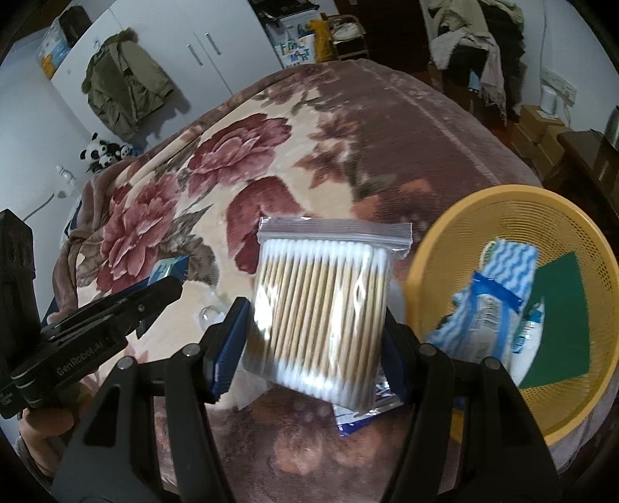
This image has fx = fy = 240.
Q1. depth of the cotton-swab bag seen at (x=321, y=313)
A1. Approximately 98 mm.

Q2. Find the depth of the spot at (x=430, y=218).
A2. Approximately 321 mm.

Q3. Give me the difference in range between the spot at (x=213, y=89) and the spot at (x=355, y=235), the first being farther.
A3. Approximately 1170 mm.

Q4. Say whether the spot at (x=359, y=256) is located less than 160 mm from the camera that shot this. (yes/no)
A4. Yes.

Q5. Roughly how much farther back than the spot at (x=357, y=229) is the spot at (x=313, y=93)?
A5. Approximately 593 mm.

